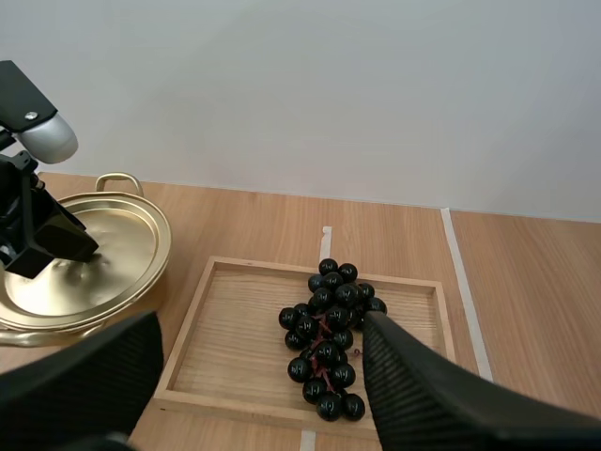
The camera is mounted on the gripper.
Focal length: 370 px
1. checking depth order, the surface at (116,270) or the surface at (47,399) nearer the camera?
the surface at (47,399)
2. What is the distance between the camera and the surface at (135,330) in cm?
9.9 cm
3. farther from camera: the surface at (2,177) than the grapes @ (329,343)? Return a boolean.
false
